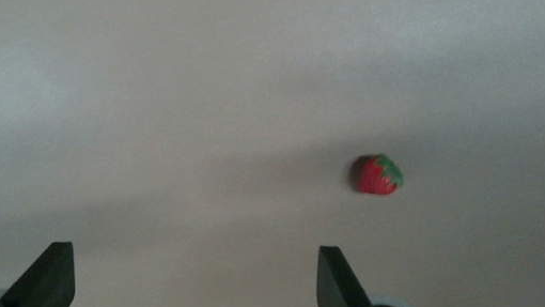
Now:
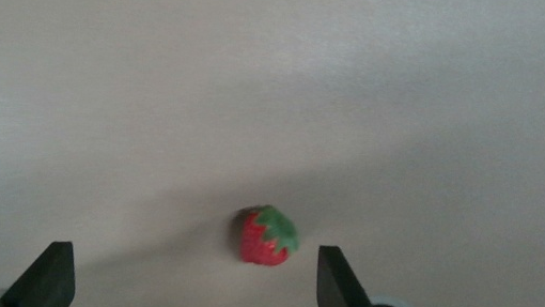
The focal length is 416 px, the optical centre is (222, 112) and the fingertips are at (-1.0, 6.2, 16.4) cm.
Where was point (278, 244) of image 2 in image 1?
[391, 180]
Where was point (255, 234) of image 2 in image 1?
[375, 172]
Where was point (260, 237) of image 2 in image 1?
[379, 174]
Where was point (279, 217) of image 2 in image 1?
[391, 162]
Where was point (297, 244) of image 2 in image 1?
[403, 181]
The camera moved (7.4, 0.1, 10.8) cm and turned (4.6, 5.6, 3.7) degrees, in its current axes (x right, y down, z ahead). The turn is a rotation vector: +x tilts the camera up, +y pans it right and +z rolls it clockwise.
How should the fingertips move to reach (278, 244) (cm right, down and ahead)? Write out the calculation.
Match in image 1: (391, 180)
Lens distortion: small
Without the rotation = (391, 180) rotated by (-4.6, -5.6, -3.7) degrees = (352, 202)
Parallax in x = 352 - 278 = 74 px
Pixels from centre = 352 - 222 = 130 px
Depth = (focal length × move right - pixels from centre × move ahead) / parallax = (416 × 7.4 - 130 × 10.8) / 74 = (3078.4 - 1404) / 74 = 1674.4 / 74 = 22.6 cm
Right of the camera = (x - centre x) × depth / focal length = (278 - 222) × 22.6 / 416 = 3.0 cm
Down from the camera = (y - centre y) × depth / focal length = (244 - 112) × 22.6 / 416 = 7.2 cm
Offset = (right, down, depth) - fingertips = (3.0, 7.2, 22.6) - (-1.0, 6.2, 16.4) = (4.0, 1.0, 6.2) cm
If I closed now, would that point be between the fingertips? no
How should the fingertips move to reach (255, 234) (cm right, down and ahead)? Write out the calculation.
Match in image 1: (375, 172)
Lens distortion: small
Without the rotation = (375, 172) rotated by (-4.6, -5.6, -3.7) degrees = (337, 196)
Parallax in x = 337 - 255 = 82 px
Pixels from centre = 337 - 222 = 115 px
Depth = (focal length × move right - pixels from centre × move ahead) / parallax = (416 × 7.4 - 115 × 10.8) / 82 = (3078.4 - 1242) / 82 = 1836.4 / 82 = 22.4 cm
Right of the camera = (x - centre x) × depth / focal length = (255 - 222) × 22.4 / 416 = 1.8 cm
Down from the camera = (y - centre y) × depth / focal length = (234 - 112) × 22.4 / 416 = 6.6 cm
Offset = (right, down, depth) - fingertips = (1.8, 6.6, 22.4) - (-1.0, 6.2, 16.4) = (2.8, 0.4, 6.0) cm
If I closed now, would that point be between the fingertips? no
